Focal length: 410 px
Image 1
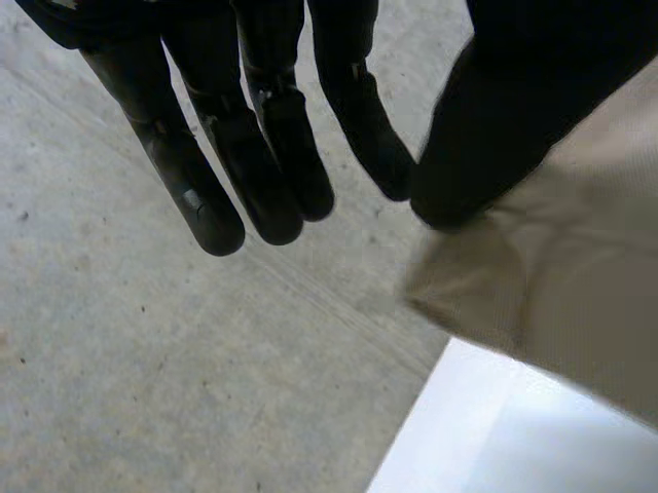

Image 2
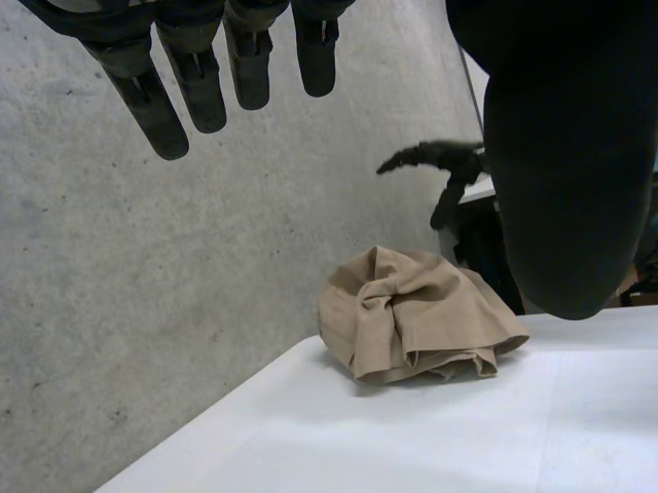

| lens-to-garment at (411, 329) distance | 54.9 centimeters |
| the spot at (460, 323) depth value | 53.8 centimeters |
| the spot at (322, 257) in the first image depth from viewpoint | 51.0 centimeters |
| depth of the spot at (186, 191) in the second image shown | 75.9 centimeters |
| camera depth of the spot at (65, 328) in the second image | 56.0 centimeters |
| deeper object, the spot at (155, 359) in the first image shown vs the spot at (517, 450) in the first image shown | the spot at (155, 359) in the first image shown |
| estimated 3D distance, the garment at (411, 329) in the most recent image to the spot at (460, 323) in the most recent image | 6.4 centimeters |
